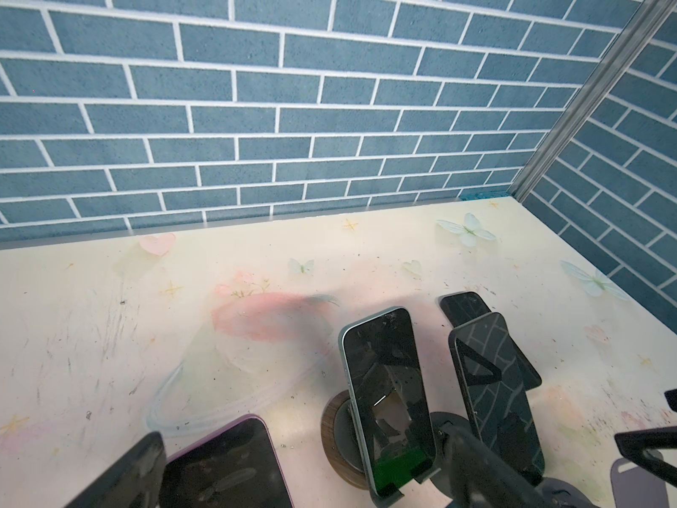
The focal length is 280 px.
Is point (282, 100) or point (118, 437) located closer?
point (118, 437)

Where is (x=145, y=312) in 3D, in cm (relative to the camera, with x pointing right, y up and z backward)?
(-25.7, -7.2, -34.4)

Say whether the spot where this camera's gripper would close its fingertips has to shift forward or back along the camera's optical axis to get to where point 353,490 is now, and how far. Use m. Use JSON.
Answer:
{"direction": "forward", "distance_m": 0.182}

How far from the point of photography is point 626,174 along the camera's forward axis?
632 millimetres

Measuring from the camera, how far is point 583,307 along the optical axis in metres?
0.545

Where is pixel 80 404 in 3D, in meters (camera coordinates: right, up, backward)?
(-0.273, -0.148, -0.258)

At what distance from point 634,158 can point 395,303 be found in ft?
1.770

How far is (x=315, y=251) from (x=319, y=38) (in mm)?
277

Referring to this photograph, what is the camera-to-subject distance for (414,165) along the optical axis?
61.6 centimetres

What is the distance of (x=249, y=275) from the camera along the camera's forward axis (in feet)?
1.391

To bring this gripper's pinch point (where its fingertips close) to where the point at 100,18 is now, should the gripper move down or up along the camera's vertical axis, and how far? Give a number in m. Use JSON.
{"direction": "up", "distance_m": 0.294}

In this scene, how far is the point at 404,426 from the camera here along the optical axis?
0.252 m

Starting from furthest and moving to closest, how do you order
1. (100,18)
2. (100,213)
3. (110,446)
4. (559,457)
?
1. (100,213)
2. (559,457)
3. (100,18)
4. (110,446)

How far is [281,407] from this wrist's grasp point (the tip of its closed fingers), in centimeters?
24.8

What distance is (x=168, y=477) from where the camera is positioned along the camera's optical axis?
0.145 m

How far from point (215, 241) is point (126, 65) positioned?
234mm

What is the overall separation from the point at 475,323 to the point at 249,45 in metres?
0.396

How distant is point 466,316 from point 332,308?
204 mm

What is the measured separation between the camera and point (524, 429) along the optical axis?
28.3 cm

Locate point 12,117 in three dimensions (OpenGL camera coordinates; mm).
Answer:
(-391, 155, -307)

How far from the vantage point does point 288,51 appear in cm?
39.0

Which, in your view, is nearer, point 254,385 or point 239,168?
point 254,385

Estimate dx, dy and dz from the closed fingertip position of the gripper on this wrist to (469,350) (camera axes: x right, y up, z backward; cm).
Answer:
(12.6, -2.2, -17.4)

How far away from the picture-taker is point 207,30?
13.37 inches

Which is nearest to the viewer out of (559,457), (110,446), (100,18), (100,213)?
(110,446)

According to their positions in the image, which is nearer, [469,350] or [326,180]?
[469,350]

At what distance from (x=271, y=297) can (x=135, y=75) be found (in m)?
0.311
